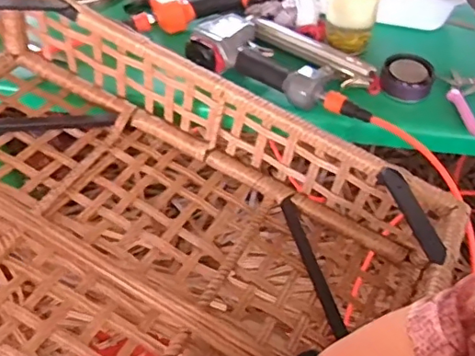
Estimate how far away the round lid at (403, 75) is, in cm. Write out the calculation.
Opposite edges: (379, 78), (434, 78)
True size: about 8.2 cm
Size in the image = 434 - 379 = 55 px
Focal length: about 540 px
Distance from the camera = focal length * true size / size in the image = 540 * 8.2 / 55 = 80.5 cm
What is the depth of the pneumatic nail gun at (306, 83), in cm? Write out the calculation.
Opposite edges: (203, 20), (376, 92)
True size: about 27.0 cm
Size in the image = sqrt((376 - 203)^2 + (92 - 20)^2) = 187 px
Distance from the camera = focal length * true size / size in the image = 540 * 27.0 / 187 = 78.0 cm
